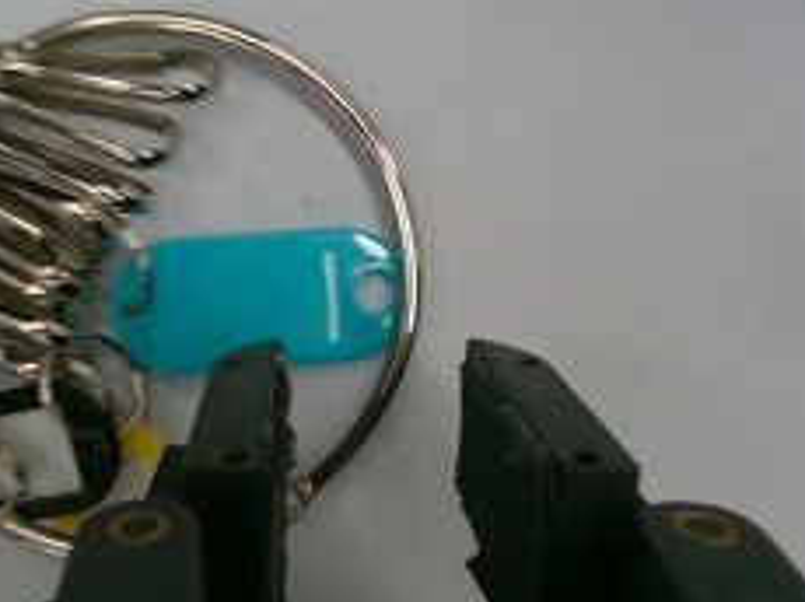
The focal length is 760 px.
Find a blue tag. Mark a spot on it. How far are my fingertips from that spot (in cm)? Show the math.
Where the fingertips would meet: pixel (370, 404), depth ~ 11.2 cm
Blue tag: pixel (246, 288), depth ~ 12.5 cm
Ahead = object depth - fingertip depth = 12.5 - 11.2 = 1.3 cm
Right of the fingertips ~ -1.9 cm
Down from the fingertips ~ -1.8 cm
Total distance = sqrt(ahead**2 + right**2 + down**2) = sqrt(1.3**2 + (-1.9)**2 + (-1.8)**2) = 2.9 cm
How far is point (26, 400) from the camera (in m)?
0.123
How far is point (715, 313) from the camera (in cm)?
12.9
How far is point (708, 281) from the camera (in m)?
0.129
